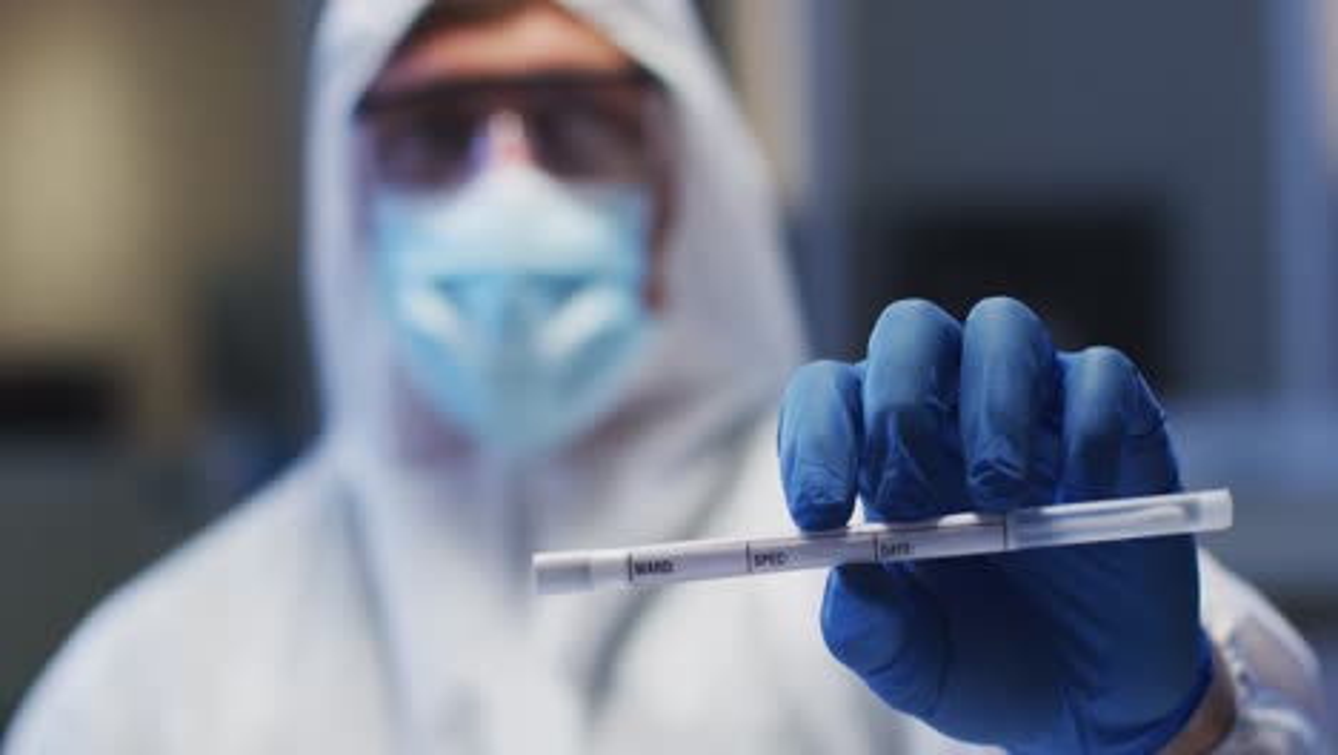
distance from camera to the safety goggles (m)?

1.29

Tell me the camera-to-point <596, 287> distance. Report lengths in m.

1.29

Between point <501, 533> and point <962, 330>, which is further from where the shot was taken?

point <501, 533>

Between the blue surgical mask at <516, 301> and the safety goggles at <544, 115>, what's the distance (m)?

0.09

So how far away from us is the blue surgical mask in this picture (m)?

1.28

